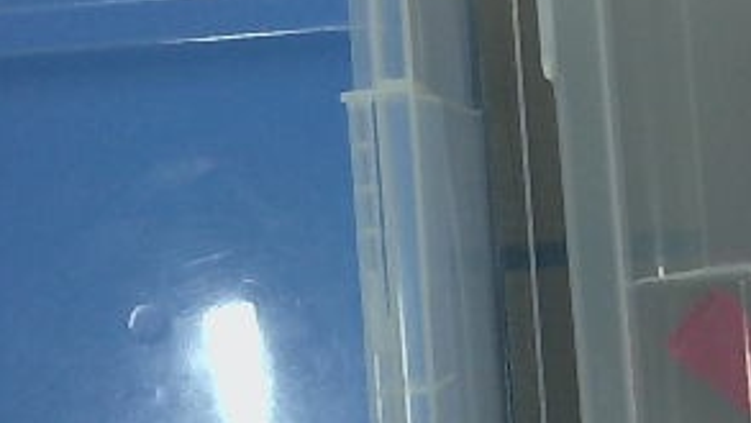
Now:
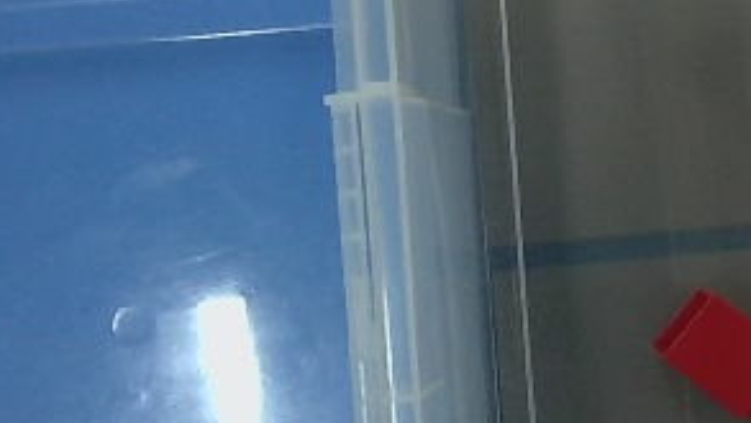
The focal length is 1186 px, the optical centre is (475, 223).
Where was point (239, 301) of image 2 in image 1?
[254, 299]
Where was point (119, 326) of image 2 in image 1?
[135, 324]
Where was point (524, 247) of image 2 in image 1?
[535, 245]
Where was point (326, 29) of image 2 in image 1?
[341, 30]
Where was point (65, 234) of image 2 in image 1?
[82, 233]
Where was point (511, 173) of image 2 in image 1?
[523, 172]
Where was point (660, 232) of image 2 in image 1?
[670, 231]
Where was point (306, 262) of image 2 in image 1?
[320, 261]
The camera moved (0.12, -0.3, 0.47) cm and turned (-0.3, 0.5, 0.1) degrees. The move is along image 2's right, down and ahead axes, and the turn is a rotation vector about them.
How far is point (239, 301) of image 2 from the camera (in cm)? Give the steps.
In image 1: (254, 299)
Lens distortion: small
With the camera's turn undone = (254, 299) rotated by (0.3, -0.5, -0.1) degrees = (243, 293)
Shift in y = 293 - 301 = -8 px, too small to triangulate
Depth by eye ≈ 47.4 cm
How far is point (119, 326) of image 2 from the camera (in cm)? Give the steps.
In image 1: (135, 324)
Lens distortion: small
With the camera's turn undone = (135, 324) rotated by (0.3, -0.5, -0.1) degrees = (124, 319)
Shift in y = 319 - 326 = -7 px, too small to triangulate
Depth by eye ≈ 47.5 cm
